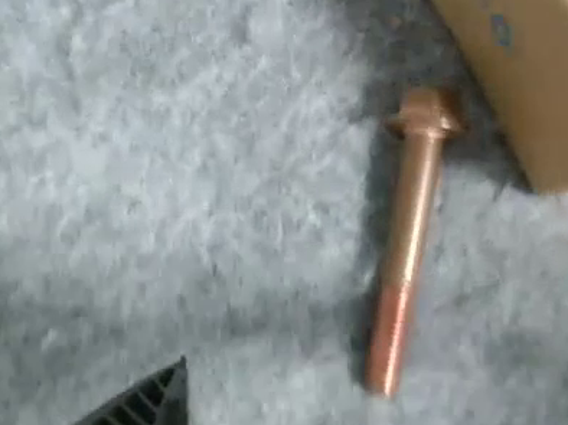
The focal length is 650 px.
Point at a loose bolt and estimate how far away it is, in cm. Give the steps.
Position in the image: (407, 239)
Opposite edges: (364, 376), (433, 87)
Span in the image = √((433 − 364)² + (376 − 87)²) = 297 px
Actual span ≈ 7.3 cm
Depth = focal length × actual span ÷ span in the image = 650 × 7.3 ÷ 297 = 16.0 cm
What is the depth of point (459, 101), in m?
0.156
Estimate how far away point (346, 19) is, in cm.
17.1
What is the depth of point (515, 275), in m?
0.166
